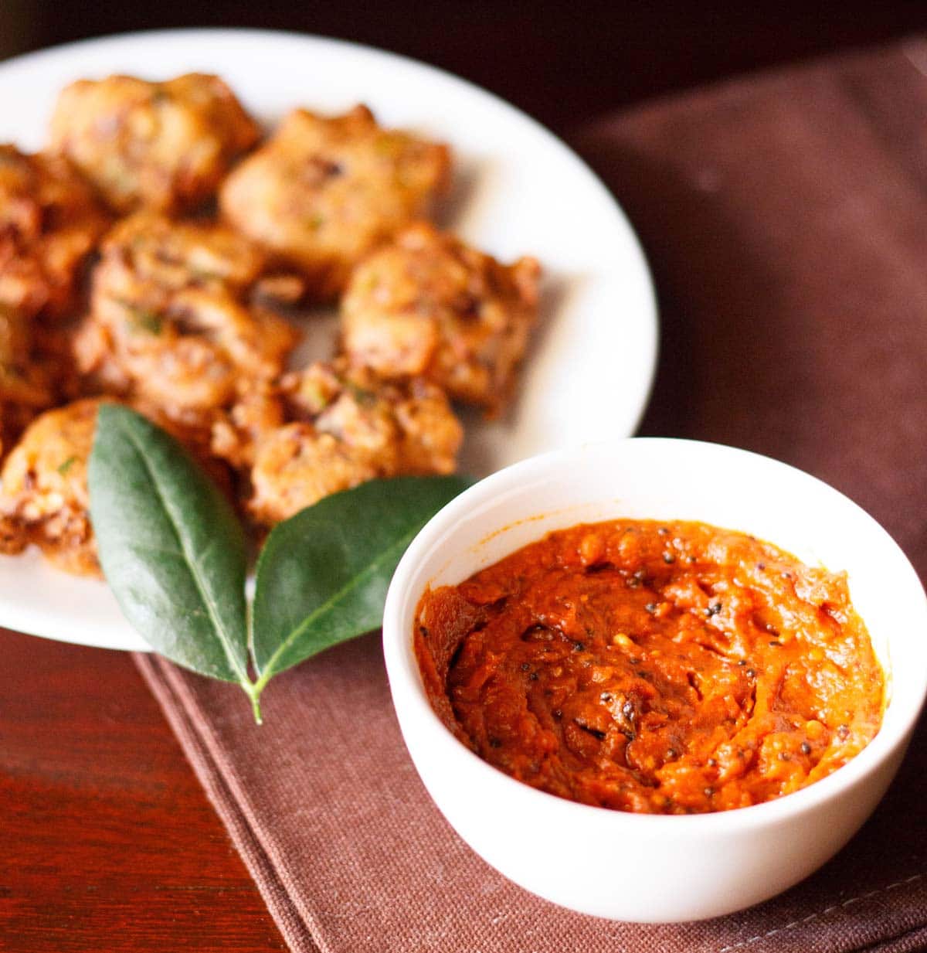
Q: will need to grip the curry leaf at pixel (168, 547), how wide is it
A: 2.4 centimeters
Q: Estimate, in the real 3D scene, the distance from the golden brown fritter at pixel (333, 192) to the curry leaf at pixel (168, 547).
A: 10.4 centimeters
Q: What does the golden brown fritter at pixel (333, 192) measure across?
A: 4.8 centimeters
